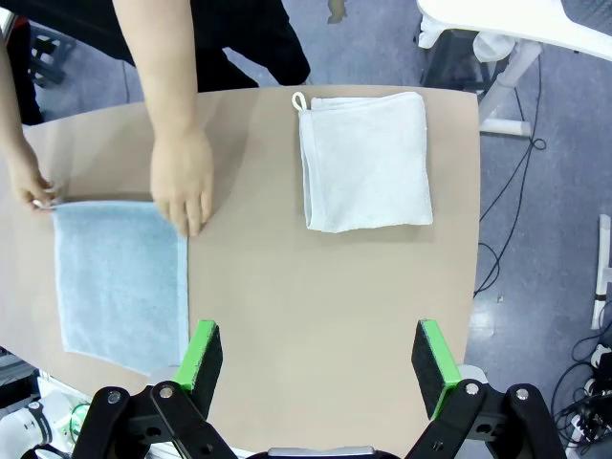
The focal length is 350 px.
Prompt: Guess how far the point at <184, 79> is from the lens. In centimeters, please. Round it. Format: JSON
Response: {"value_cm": 37}

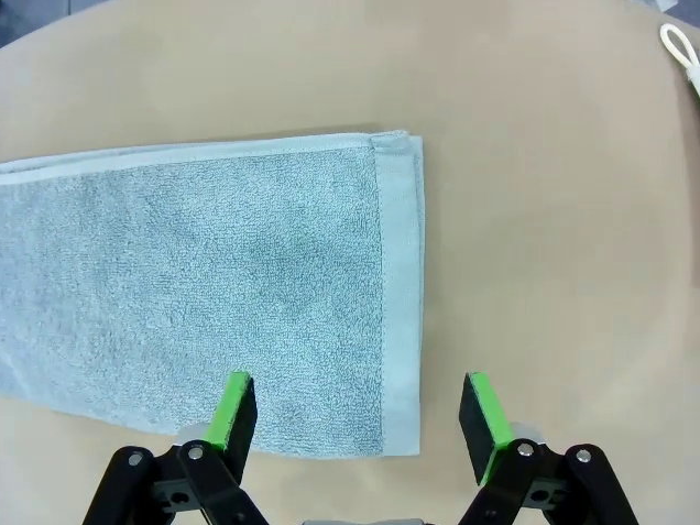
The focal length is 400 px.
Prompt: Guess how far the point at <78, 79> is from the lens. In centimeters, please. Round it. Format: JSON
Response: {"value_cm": 19}

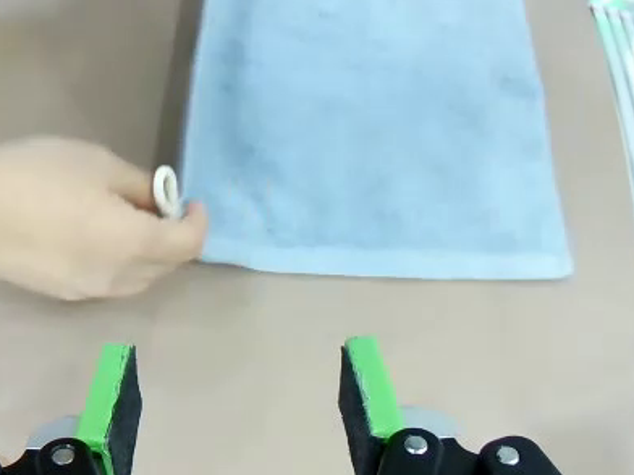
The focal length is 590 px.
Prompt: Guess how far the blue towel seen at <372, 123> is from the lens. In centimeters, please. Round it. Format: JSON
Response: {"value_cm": 46}

